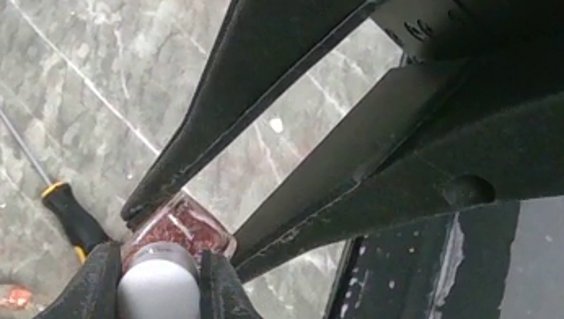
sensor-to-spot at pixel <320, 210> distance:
14.3cm
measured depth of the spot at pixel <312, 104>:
48.9cm
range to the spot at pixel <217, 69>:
13.3cm
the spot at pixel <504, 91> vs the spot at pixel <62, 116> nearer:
The spot at pixel <504, 91>
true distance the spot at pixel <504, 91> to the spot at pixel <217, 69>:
5.0cm
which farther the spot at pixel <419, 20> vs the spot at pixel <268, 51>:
The spot at pixel <419, 20>
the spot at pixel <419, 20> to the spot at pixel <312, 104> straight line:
33.3cm
